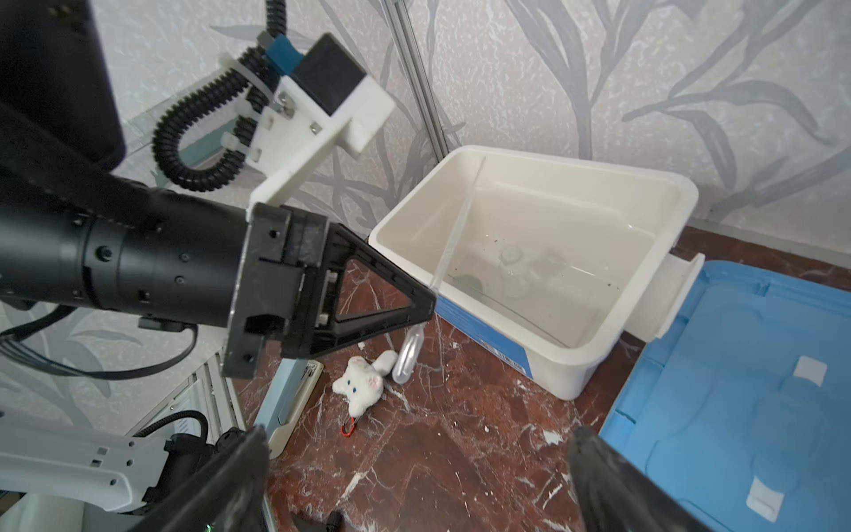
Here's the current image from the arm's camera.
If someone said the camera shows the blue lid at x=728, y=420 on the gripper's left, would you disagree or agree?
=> disagree
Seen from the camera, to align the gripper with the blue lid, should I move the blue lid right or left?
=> left
